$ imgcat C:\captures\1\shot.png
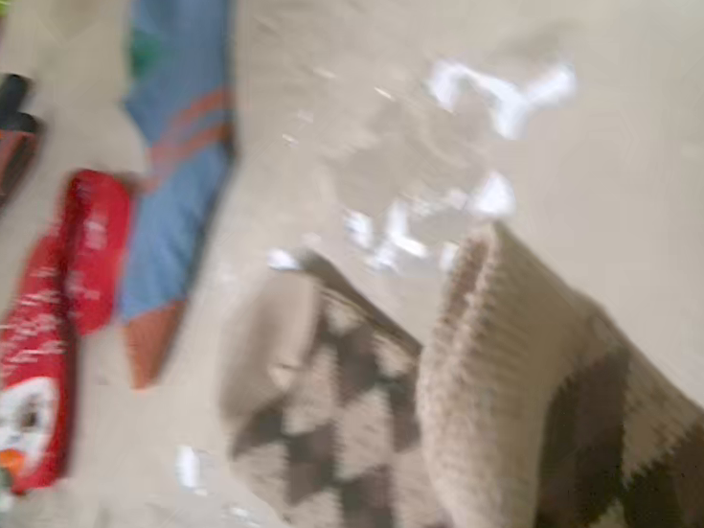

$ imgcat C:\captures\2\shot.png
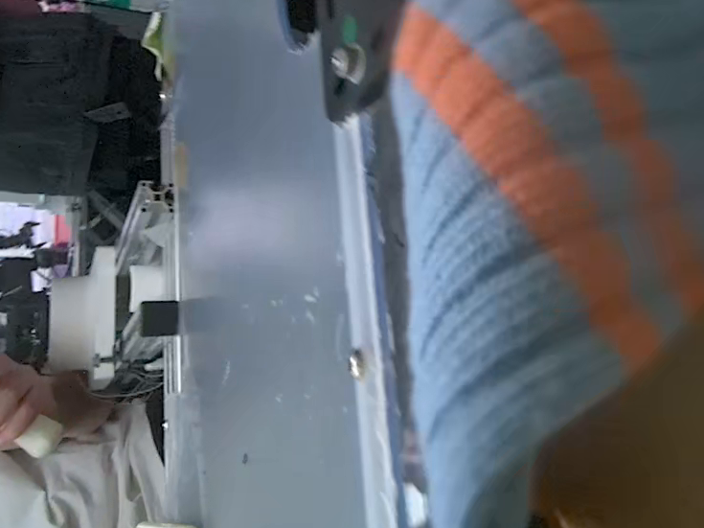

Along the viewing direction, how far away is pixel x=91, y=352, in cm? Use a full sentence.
The camera is separated from pixel x=91, y=352 by 88.0 cm.
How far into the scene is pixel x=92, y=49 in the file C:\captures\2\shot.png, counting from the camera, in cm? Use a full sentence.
Pixel x=92, y=49 in the file C:\captures\2\shot.png appears at a camera distance of 146.4 cm.
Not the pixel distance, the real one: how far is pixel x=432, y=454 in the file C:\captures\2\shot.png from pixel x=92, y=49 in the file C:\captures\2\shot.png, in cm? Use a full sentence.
The distance of pixel x=432, y=454 in the file C:\captures\2\shot.png from pixel x=92, y=49 in the file C:\captures\2\shot.png is about 154.2 cm.
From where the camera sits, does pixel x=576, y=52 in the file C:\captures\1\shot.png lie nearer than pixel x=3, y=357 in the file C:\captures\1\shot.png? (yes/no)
yes
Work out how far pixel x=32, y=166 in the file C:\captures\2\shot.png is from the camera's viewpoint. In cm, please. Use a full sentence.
Seen from the camera, pixel x=32, y=166 in the file C:\captures\2\shot.png lies at a depth of 146.3 cm.
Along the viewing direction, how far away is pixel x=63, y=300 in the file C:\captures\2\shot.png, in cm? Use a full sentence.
The estimated depth of pixel x=63, y=300 in the file C:\captures\2\shot.png from the camera is 88.1 cm.
